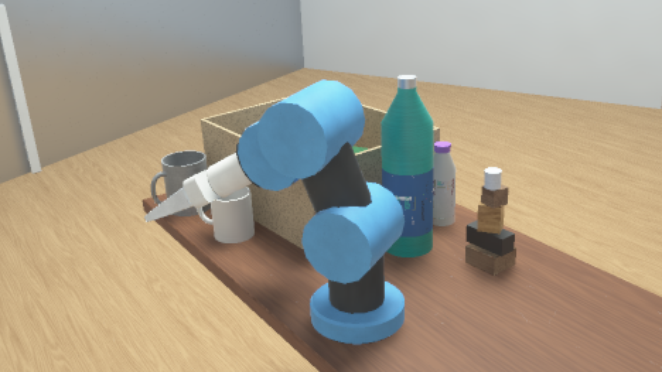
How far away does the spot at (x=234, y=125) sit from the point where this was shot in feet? 5.2 feet
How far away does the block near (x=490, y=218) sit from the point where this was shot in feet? 4.0 feet
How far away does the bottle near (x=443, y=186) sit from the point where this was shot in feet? 4.5 feet
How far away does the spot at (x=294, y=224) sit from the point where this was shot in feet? 4.4 feet
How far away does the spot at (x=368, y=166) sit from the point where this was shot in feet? 4.3 feet
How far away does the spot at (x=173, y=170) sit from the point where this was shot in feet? 4.8 feet
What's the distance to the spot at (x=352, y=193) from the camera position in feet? 3.3 feet
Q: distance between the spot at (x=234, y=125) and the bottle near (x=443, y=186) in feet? 1.6 feet
